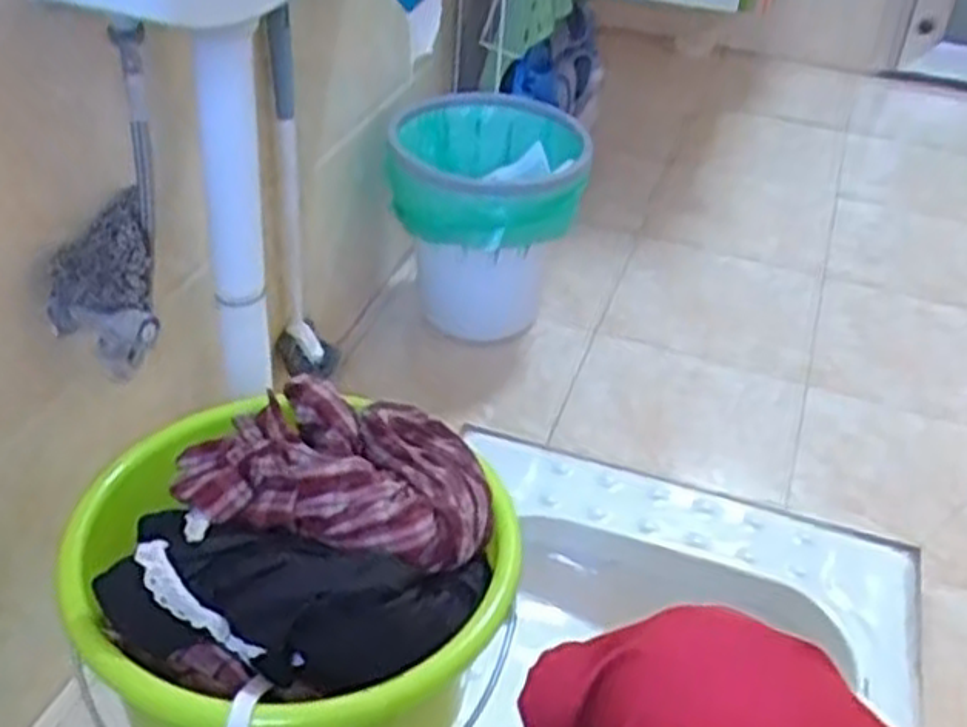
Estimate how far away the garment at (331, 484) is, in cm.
74.0
